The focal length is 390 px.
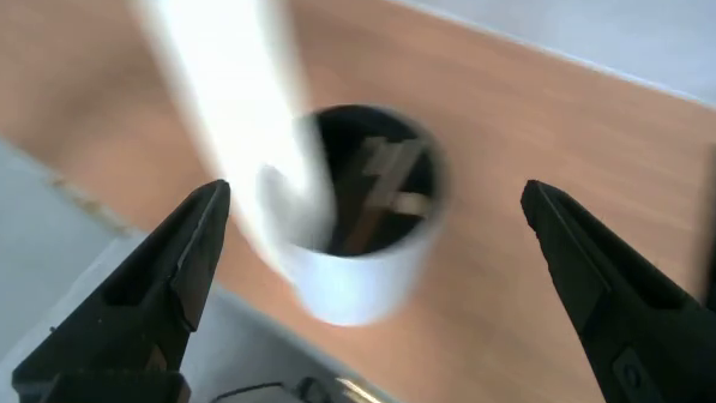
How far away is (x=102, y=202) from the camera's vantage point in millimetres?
540

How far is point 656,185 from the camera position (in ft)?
1.766

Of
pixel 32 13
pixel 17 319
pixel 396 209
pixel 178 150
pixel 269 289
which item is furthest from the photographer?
pixel 17 319

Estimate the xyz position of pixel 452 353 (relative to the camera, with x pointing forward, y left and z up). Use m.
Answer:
(0.431, -0.104, -0.167)

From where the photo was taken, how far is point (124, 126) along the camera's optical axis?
24.63 inches

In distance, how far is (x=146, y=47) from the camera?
735mm

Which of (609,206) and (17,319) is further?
(17,319)

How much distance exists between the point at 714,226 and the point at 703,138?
0.439 ft

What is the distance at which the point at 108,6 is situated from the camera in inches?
32.15

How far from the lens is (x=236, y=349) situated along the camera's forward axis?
1.158 m

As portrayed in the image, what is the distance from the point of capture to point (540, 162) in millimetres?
562

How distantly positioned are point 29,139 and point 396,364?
667 mm

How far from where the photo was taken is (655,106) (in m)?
0.571

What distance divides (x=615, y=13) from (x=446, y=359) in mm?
491

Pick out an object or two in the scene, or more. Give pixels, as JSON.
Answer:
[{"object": "knife", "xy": [238, 116]}, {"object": "holder", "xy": [358, 212]}]

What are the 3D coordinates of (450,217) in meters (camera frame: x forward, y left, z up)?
(0.517, -0.121, -0.022)

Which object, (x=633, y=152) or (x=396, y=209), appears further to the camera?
(x=633, y=152)

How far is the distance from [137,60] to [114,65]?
1.67 inches
